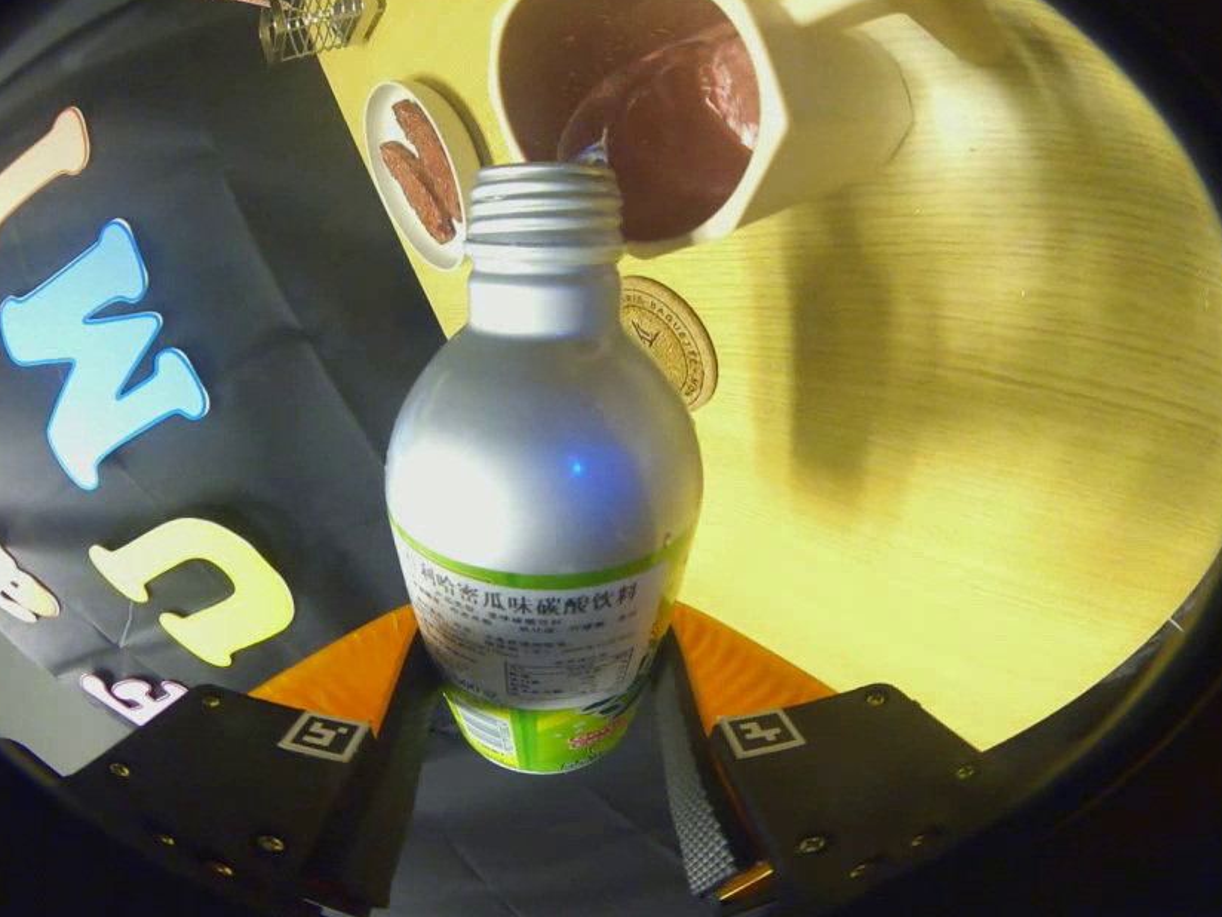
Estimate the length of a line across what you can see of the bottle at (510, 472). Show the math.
Real span ≈ 5.9 cm
Endpoints: (386, 497), (696, 435)
Span in pixels = √((696 - 386)² + (497 - 435)²) = 316 px
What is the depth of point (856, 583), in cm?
25.8
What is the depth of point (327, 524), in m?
0.659
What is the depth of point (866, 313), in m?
0.186
